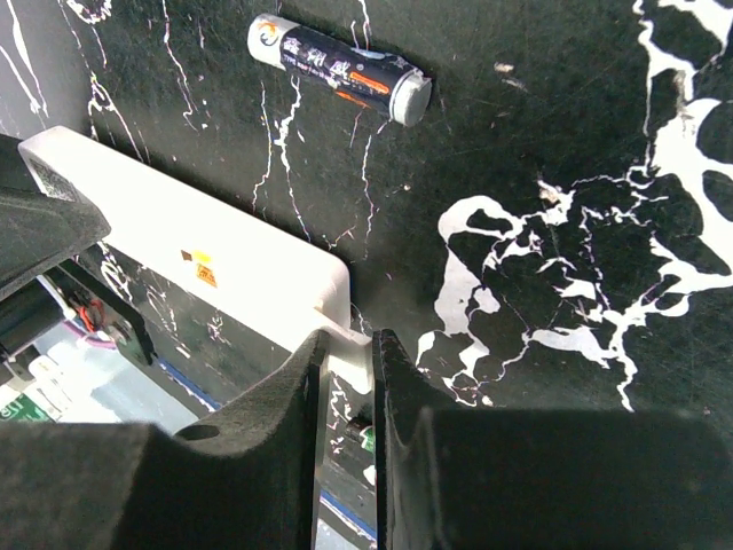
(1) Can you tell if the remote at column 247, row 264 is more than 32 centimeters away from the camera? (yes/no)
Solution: No.
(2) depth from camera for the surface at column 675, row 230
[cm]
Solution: 8.9
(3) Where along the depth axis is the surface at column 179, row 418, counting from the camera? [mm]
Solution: 473
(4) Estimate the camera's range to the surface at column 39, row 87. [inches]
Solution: 8.2
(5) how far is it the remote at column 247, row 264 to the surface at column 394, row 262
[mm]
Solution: 46
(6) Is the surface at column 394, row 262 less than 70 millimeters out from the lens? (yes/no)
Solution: No.
